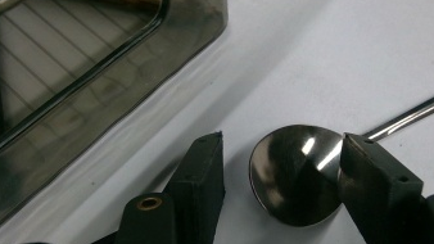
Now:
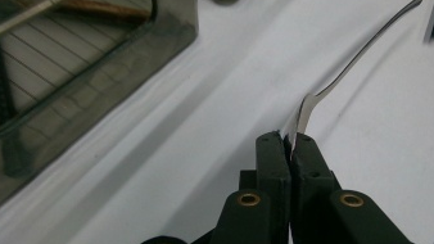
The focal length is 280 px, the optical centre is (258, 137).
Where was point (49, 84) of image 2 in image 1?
[46, 87]
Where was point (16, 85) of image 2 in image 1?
[8, 87]
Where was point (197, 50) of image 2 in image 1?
[224, 46]
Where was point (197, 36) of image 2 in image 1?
[225, 27]
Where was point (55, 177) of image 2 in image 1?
[45, 208]
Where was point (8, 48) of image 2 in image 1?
[2, 36]
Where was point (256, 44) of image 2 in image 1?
[299, 39]
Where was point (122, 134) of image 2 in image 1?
[126, 155]
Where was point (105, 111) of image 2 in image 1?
[107, 126]
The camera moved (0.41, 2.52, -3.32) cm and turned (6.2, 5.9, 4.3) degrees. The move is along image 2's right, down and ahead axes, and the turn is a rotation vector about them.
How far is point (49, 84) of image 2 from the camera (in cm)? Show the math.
Match in image 1: (46, 87)
Lens distortion: small
With the camera's turn undone = (46, 87) rotated by (-6.2, -5.9, -4.3) degrees = (-3, 133)
Disparity in x = -3 - 49 = -52 px
Pixels from centre = -3 - 258 = -261 px
Depth = (focal length * move right - pixels from centre * move ahead) / disparity = (280 * 0.41 - (-261) * (-3.32)) / (-52) = (114.8 - 866.52) / (-52) = -751.72 / (-52) = 14.5 cm
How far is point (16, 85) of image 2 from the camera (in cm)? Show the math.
Match in image 1: (8, 87)
Lens distortion: small
With the camera's turn undone = (8, 87) rotated by (-6.2, -5.9, -4.3) degrees = (-48, 136)
Disparity in x = -48 - 16 = -64 px
Pixels from centre = -48 - 258 = -306 px
Depth = (focal length * move right - pixels from centre * move ahead) / disparity = (280 * 0.41 - (-306) * (-3.32)) / (-64) = (114.8 - 1015.92) / (-64) = -901.12 / (-64) = 14.1 cm
